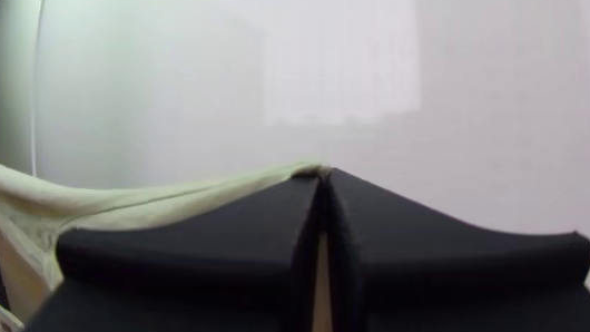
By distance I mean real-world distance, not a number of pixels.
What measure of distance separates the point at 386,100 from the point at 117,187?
72.5cm

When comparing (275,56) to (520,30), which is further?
(275,56)

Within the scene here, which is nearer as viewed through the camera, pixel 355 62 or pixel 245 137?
pixel 355 62

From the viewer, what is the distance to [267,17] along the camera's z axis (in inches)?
29.37

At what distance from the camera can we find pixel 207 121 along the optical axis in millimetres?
822

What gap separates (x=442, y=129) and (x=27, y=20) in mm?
1474

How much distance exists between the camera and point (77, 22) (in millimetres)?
999

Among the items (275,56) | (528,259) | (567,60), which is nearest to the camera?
(528,259)

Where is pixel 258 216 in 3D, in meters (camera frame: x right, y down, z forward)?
(-0.006, 0.009, 0.065)

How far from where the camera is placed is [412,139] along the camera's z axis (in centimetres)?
65.9

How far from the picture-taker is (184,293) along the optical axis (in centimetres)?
4.3

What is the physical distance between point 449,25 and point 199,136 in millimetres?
566

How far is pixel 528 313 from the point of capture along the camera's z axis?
3.8 centimetres

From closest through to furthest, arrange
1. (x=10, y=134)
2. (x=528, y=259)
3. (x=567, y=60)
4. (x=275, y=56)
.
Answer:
(x=528, y=259) → (x=567, y=60) → (x=275, y=56) → (x=10, y=134)

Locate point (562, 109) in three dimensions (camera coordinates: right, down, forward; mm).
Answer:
(467, -75, 549)

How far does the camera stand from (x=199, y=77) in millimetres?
822

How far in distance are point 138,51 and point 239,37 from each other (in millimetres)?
310

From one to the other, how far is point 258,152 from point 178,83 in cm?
26.2

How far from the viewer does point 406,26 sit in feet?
2.11

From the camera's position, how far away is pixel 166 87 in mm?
861

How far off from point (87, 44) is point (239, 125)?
599 mm

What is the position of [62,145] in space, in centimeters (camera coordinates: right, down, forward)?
(-73.0, -2.4, 105.0)

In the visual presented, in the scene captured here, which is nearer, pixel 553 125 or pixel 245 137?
pixel 553 125
